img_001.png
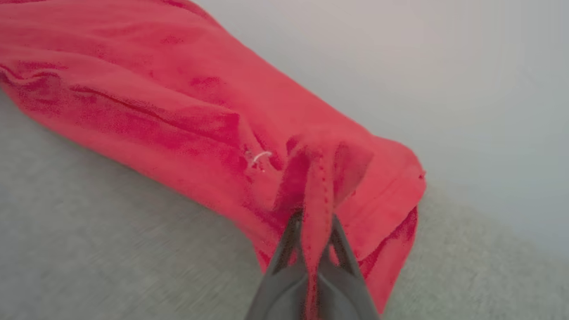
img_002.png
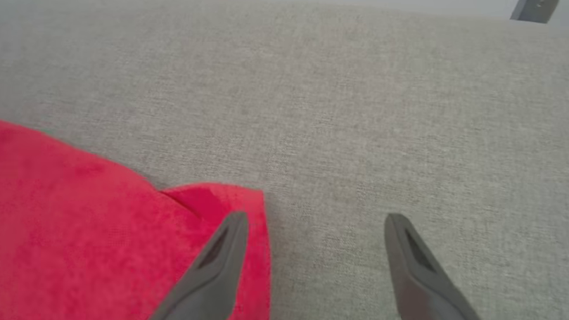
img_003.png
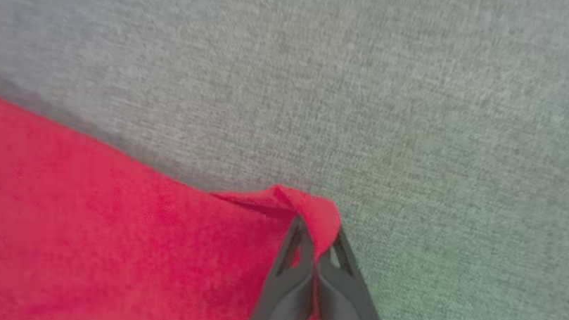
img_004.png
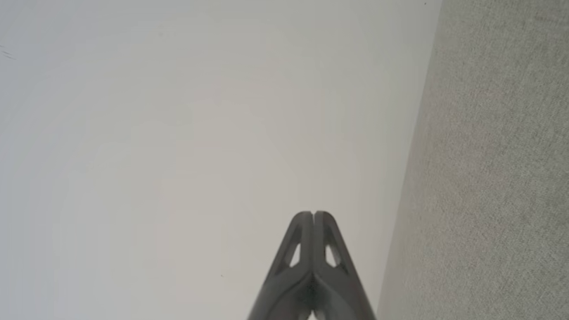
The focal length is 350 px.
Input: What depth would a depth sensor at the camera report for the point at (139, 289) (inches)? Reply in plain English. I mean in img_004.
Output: Around 29.4in.
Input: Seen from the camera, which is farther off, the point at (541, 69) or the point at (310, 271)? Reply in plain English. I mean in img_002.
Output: The point at (541, 69), I'd say.
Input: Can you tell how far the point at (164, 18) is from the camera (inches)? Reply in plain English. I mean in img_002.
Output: Approximately 11.1in.
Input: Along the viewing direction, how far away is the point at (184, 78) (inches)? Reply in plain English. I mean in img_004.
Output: 22.1in from the camera.
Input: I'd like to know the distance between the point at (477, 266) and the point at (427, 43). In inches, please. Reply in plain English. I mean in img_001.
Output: Best guess: 8.5in.
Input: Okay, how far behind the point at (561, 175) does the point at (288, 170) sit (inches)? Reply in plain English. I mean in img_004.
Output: Close to 18.1in.
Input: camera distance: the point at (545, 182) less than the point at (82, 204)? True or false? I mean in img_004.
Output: True
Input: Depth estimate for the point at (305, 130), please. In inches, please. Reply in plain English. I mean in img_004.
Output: I'd estimate 23.0in.
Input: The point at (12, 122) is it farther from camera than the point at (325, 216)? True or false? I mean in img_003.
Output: True
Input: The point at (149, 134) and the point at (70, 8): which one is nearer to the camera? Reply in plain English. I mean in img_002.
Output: Pretty sure it's the point at (149, 134).
